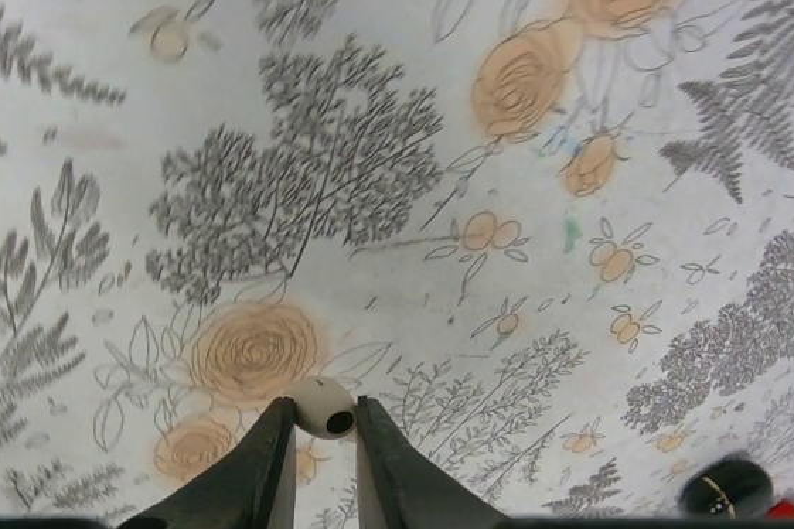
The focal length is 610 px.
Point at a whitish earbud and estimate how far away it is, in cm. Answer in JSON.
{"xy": [324, 406], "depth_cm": 14.8}
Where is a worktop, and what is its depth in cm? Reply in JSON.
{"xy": [4, 272], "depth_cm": 14.9}
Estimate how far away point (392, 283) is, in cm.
18.7
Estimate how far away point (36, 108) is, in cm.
13.0
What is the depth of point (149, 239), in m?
0.155
